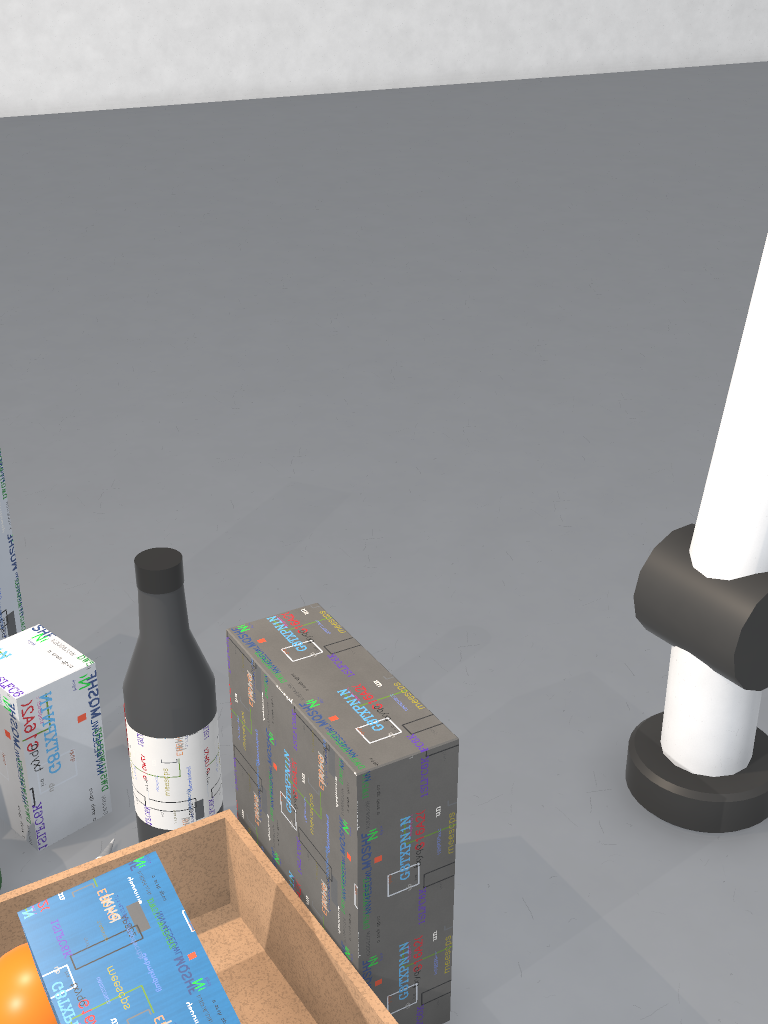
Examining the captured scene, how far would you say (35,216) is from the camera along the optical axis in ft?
8.111

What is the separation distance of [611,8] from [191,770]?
3452mm

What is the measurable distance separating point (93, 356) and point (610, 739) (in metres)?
1.029

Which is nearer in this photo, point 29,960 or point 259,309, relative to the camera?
point 29,960

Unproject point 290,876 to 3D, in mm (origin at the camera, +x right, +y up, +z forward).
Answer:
(-56, -220, 811)

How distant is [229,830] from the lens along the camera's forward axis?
2.816 ft

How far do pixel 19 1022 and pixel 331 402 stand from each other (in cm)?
104.2

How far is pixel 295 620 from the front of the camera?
0.819m

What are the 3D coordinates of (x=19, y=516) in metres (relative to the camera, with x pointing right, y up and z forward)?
(-0.379, -0.005, 1.398)

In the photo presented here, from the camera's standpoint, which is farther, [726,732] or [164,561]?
[726,732]

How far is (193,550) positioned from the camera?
4.374 ft

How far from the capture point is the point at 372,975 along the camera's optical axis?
75.5 cm

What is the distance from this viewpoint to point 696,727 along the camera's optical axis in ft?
3.109

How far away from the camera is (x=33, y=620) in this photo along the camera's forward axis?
1.215 metres

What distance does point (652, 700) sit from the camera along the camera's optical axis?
3.627ft

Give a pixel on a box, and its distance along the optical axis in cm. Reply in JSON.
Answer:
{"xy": [50, 738], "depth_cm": 91.4}

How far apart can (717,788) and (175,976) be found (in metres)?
0.445

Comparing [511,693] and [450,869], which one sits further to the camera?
[511,693]
